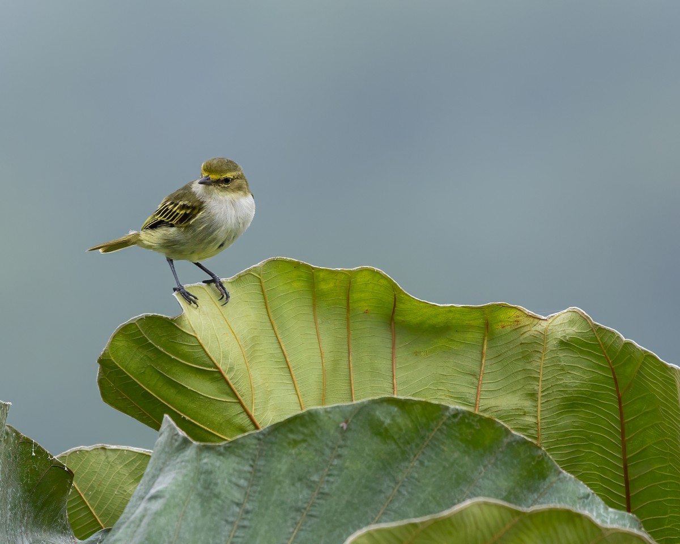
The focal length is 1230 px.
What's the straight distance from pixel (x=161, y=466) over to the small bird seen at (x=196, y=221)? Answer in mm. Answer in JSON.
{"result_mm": 373}
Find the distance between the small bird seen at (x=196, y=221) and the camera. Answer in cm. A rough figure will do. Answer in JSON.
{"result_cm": 74}
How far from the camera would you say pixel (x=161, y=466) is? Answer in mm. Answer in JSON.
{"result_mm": 380}
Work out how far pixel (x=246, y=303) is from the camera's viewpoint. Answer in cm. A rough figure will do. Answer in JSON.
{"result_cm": 46}
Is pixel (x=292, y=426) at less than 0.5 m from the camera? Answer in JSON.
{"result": true}
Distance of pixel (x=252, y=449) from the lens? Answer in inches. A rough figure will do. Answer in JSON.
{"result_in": 15}
